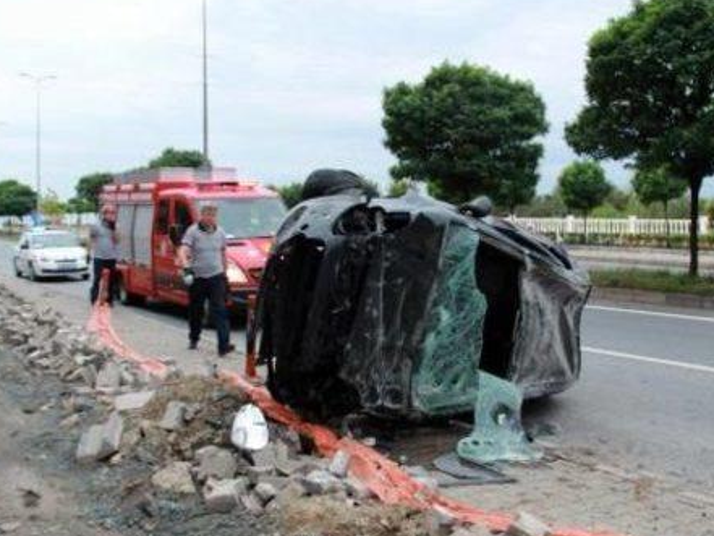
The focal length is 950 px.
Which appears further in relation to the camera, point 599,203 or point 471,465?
point 599,203

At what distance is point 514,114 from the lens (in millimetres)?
29690

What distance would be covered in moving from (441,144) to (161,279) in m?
15.8

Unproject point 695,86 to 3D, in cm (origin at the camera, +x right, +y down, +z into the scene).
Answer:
(560, -300, 1579)

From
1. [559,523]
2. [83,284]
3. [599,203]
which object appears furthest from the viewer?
[599,203]

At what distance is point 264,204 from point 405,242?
908cm

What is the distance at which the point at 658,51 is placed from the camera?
51.1 ft

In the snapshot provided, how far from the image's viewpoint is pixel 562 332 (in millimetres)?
7063

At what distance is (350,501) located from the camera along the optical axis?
4673mm

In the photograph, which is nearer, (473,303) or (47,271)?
(473,303)

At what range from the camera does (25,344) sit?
35.9 ft

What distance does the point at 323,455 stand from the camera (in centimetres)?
593

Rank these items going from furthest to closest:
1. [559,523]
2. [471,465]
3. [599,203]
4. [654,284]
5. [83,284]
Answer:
1. [599,203]
2. [83,284]
3. [654,284]
4. [471,465]
5. [559,523]

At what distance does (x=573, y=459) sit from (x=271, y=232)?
8897mm

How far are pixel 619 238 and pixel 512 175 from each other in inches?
284

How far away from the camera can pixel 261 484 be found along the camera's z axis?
4842 millimetres

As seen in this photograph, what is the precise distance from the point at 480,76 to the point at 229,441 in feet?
82.1

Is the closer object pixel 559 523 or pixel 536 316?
pixel 559 523

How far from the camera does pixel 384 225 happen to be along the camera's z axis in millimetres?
6235

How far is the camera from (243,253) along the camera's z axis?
43.7 ft

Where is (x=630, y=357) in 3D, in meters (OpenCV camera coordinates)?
(2.92, 0.95, 10.08)

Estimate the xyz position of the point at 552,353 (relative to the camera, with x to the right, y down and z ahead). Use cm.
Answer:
(145, 63, 698)

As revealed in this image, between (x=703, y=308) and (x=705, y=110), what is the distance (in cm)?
323
